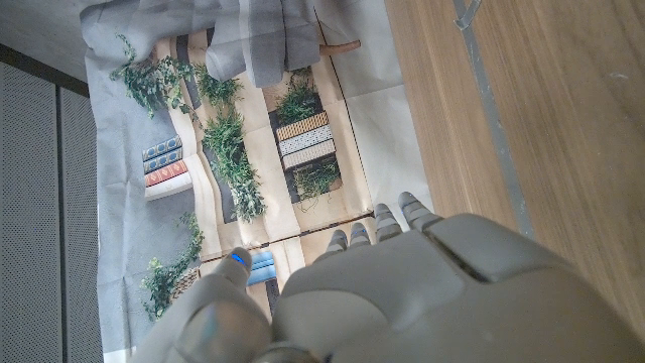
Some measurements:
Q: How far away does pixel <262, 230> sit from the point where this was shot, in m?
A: Approximately 0.556m.
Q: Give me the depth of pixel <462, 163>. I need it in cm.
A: Approximately 30.6cm.
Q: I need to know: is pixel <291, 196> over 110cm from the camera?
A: No.
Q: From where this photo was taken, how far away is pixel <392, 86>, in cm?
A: Approximately 51.7cm.
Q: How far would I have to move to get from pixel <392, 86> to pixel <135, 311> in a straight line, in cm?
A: Approximately 78.5cm.
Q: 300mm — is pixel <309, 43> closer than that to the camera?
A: No.
